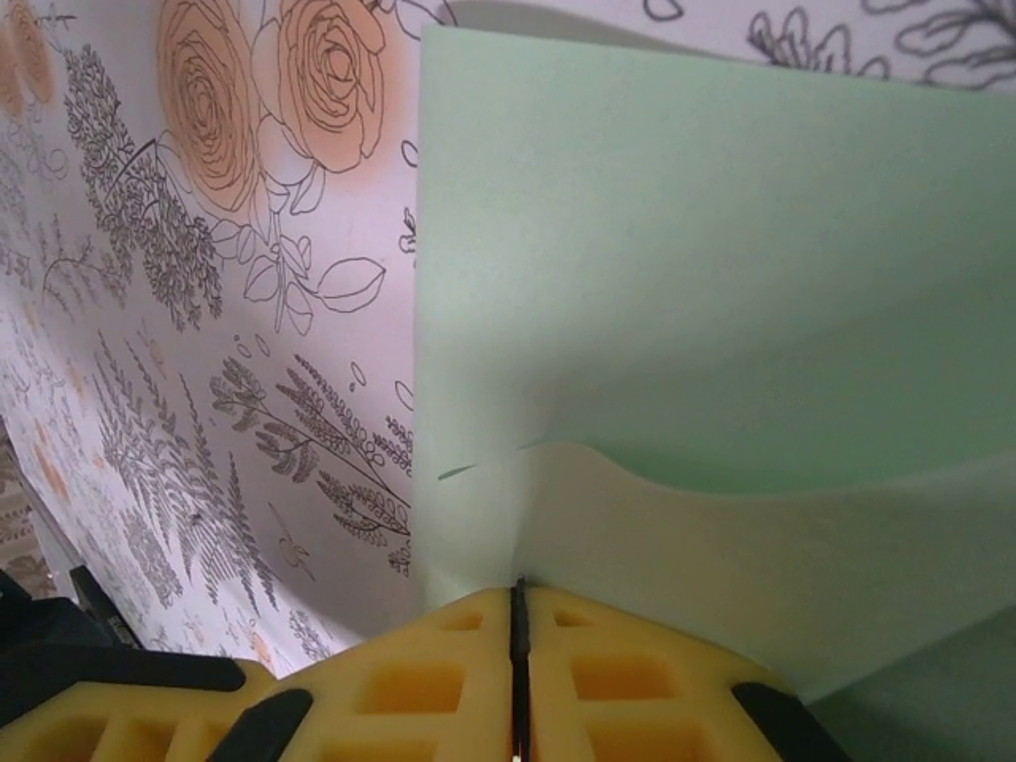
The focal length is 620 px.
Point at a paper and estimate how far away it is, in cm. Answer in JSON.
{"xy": [732, 277], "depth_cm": 5.6}
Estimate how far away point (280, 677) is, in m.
0.197
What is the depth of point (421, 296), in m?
0.088
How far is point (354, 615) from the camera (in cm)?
14.0
